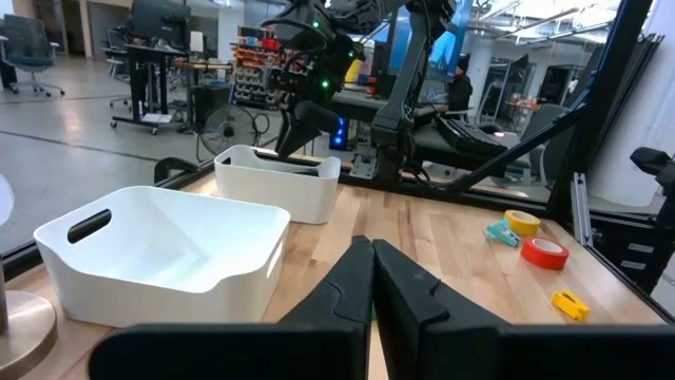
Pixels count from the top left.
Depth of the point at 297,108 from the viewer?
=> around 48.0 centimeters
The point at 245,124 — depth?
=> around 337.7 centimeters
How far away does the point at 477,312 sit from the point where this was shot?
=> around 6.1 centimeters
How distant is the point at 245,124 from the point at 297,108?
=> around 308.1 centimeters
Need depth of the point at 380,99 from the camera.
=> around 110.2 centimeters
Say which is more distant from the camera: the point at 559,182 or the point at 500,224.
=> the point at 559,182
